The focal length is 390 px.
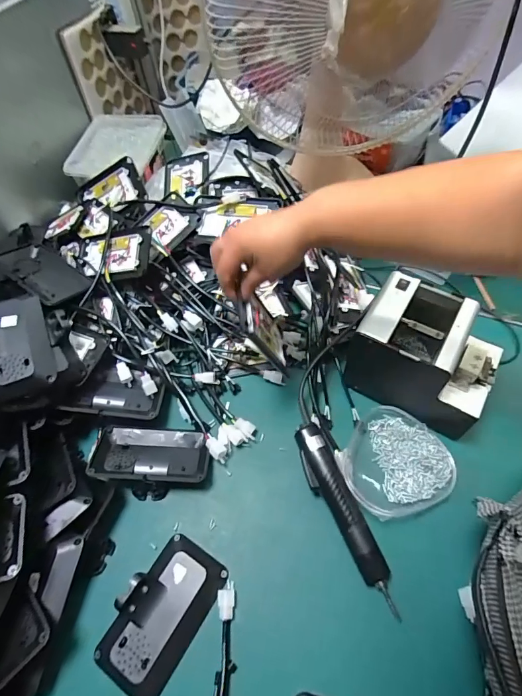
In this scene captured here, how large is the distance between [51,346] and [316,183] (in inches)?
25.59

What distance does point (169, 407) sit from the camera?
596 millimetres

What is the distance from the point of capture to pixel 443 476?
0.525 meters

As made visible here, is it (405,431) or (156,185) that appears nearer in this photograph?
(405,431)

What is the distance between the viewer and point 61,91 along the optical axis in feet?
3.202

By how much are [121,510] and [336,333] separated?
0.410 m

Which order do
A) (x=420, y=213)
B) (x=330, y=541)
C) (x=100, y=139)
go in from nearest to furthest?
(x=420, y=213) → (x=330, y=541) → (x=100, y=139)

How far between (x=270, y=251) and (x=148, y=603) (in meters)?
0.425

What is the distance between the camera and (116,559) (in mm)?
505

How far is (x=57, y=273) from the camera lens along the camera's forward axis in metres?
0.657

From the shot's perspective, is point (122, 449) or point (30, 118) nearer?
point (122, 449)

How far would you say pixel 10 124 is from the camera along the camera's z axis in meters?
1.011

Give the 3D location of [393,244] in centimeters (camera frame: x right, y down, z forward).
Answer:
(12.9, -10.1, 38.1)

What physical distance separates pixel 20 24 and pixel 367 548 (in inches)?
47.18

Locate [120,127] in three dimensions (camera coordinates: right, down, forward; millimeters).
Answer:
(-314, -492, 872)

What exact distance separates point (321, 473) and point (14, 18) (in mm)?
1107

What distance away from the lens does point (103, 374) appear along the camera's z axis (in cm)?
60.7

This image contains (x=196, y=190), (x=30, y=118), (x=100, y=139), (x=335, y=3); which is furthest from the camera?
(x=30, y=118)

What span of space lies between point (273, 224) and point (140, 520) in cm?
42.0

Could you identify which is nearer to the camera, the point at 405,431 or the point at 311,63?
the point at 405,431

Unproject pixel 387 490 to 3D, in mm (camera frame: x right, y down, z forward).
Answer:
(168, 191, 521)

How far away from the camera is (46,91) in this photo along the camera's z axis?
38.24 inches

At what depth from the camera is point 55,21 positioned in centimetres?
84.3
